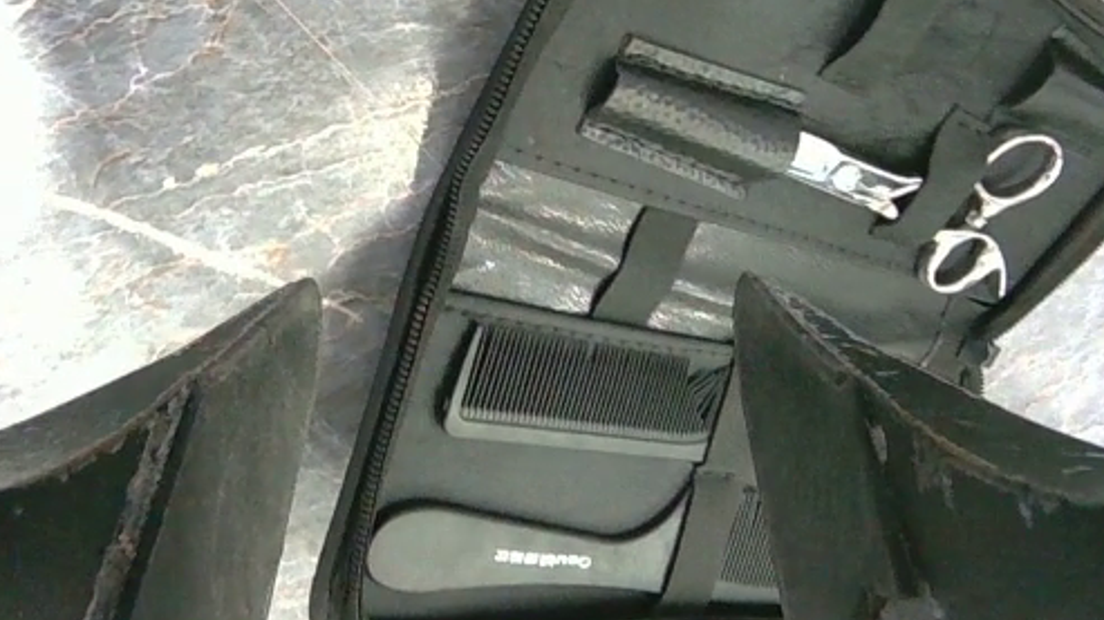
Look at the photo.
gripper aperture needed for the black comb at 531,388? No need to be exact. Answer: 3 cm
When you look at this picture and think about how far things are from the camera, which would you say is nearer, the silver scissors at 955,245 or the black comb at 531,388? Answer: the black comb
